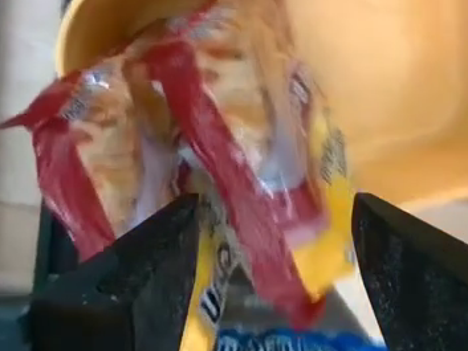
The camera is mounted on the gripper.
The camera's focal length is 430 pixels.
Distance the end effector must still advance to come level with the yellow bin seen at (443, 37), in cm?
Something like 15.1 cm.
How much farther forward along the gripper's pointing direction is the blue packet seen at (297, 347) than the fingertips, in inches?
Looks like 2.0 in.
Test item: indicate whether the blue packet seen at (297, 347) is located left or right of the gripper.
right
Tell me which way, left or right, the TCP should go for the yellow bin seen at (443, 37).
Right, I think.
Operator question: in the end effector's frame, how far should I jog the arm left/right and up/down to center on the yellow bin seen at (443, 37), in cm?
It's 10.8 cm right and 2.4 cm up.
